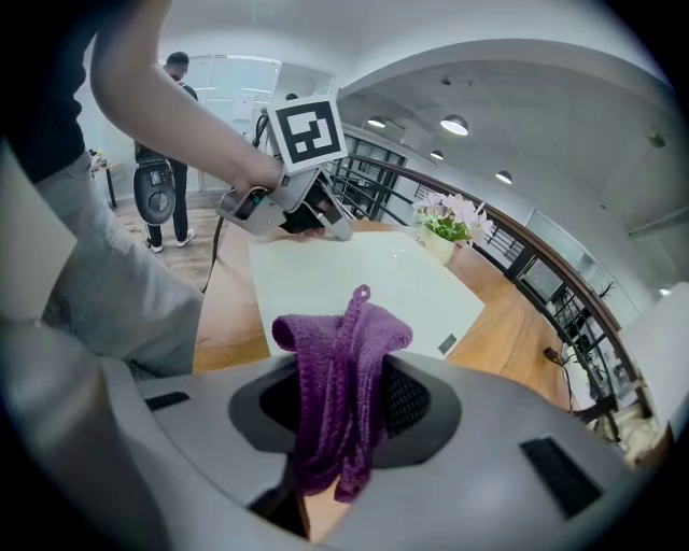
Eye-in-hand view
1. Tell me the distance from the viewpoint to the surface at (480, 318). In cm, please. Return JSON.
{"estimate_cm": 30.2}
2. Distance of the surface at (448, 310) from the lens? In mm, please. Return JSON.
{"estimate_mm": 199}
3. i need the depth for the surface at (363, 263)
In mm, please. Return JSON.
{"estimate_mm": 229}
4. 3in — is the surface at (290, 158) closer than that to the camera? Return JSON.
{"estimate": false}
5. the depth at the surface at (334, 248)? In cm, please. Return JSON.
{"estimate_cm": 24.0}
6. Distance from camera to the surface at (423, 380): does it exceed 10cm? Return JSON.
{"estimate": false}
